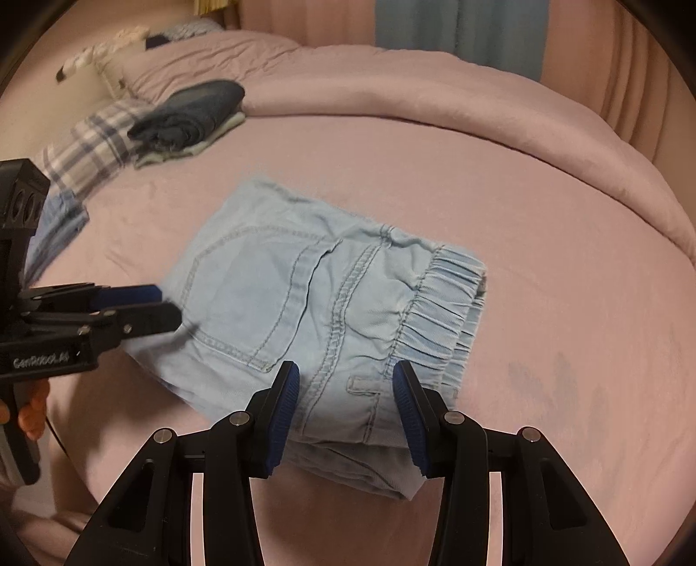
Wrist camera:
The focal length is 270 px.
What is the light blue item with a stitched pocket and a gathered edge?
It is a piece of denim clothing, folded over.
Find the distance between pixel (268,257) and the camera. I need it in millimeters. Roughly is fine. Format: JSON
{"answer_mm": 169}
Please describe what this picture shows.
Two black grippers with blue pads are around a light blue denim garment lying on a pink bedspread, with more clothes piled at the upper left and curtains behind.
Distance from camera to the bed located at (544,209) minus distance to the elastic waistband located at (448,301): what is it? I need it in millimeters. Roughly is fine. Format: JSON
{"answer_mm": 121}
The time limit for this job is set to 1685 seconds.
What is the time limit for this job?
1685 seconds
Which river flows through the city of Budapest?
The Danube
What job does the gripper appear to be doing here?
It seems to be folding clothes on a bed.
